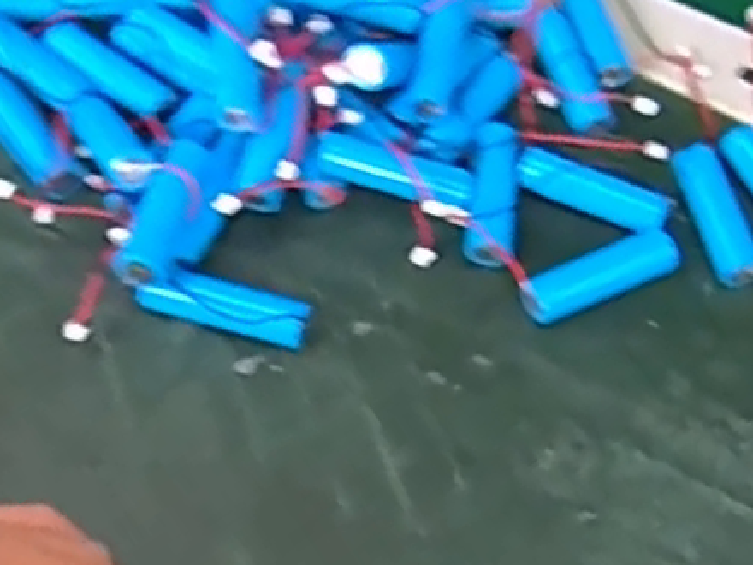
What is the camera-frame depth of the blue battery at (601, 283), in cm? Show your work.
Edge pixels: (524, 307), (675, 244)
Physical size parallel to the image plane: about 5.3 cm
Size in pixels = sqrt((675 - 524)^2 + (307 - 244)^2) = 164 px
Focal length: about 1130 px
Depth = focal length * physical size / size in pixels = 1130 * 5.3 / 164 = 36.5 cm
